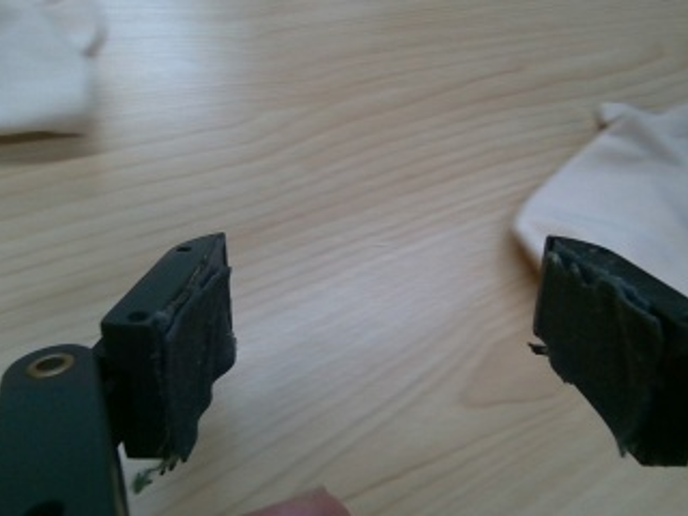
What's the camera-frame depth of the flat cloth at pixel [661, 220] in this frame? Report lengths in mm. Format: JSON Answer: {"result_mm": 210}
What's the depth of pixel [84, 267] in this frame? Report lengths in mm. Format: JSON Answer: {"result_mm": 134}
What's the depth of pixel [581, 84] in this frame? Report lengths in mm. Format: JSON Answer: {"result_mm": 258}
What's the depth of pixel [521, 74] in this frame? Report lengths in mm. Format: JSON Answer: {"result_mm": 250}
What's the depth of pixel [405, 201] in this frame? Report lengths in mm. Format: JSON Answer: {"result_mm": 179}
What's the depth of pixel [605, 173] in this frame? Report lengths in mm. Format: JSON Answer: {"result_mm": 218}
